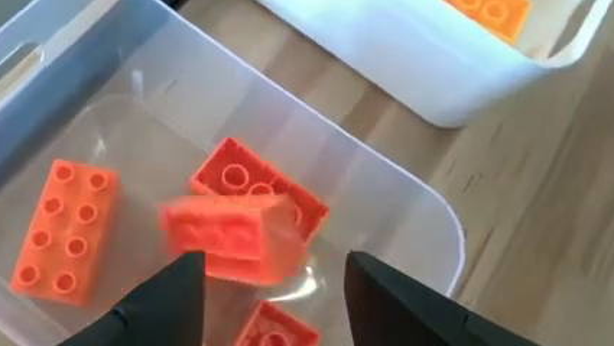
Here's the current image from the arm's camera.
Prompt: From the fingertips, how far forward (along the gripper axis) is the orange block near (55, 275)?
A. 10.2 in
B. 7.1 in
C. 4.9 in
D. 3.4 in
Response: D

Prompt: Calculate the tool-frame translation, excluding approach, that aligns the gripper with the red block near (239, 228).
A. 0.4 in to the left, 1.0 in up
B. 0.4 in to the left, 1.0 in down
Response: B

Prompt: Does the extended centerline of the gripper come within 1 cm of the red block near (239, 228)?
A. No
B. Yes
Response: A

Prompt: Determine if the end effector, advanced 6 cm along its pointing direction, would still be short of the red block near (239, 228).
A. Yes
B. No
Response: A

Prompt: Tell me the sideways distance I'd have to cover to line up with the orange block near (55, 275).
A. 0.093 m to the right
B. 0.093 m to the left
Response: B

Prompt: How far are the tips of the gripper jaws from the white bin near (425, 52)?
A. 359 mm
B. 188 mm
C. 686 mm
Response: B

